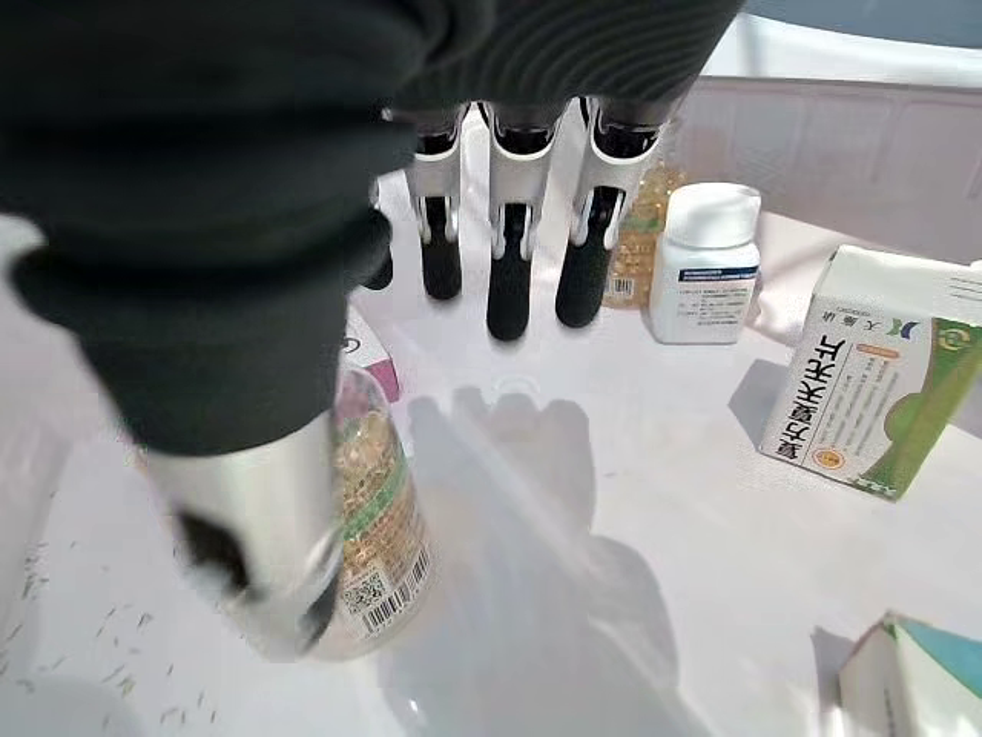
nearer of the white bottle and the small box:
The small box
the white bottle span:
2.9 inches
